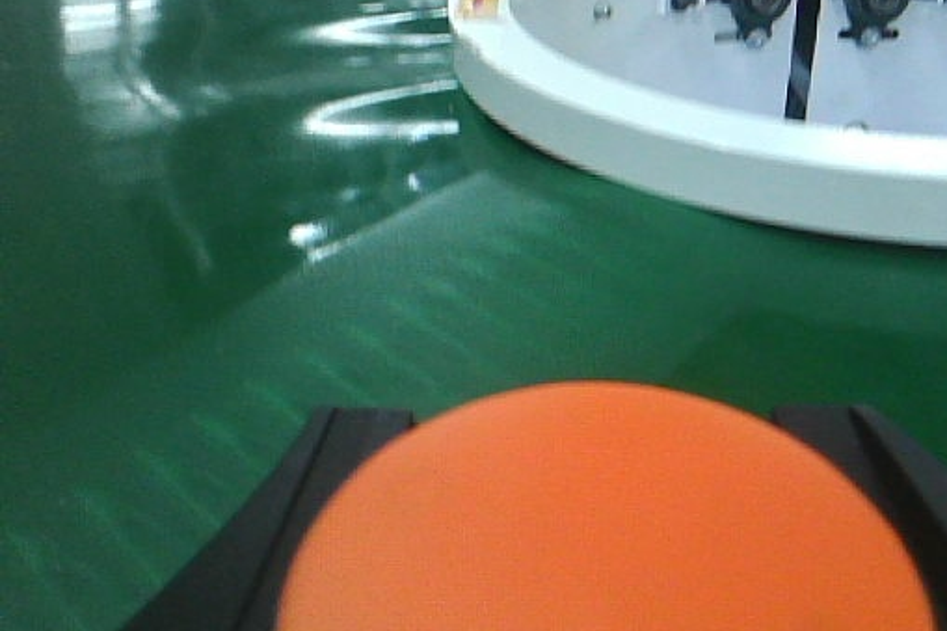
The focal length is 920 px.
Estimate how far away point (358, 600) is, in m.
0.076
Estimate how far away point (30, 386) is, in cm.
30.3
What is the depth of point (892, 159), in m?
0.376
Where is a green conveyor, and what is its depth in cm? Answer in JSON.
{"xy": [266, 220], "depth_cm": 40.2}
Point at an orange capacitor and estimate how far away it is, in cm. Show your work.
Position in the image: (564, 542)
Endpoints: (304, 543), (901, 543)
Size in pixels = 901 - 304 = 597 px
Real size ≈ 5.4 cm
Depth = focal length × real size / size in pixels = 920 × 5.4 / 597 = 8.3 cm
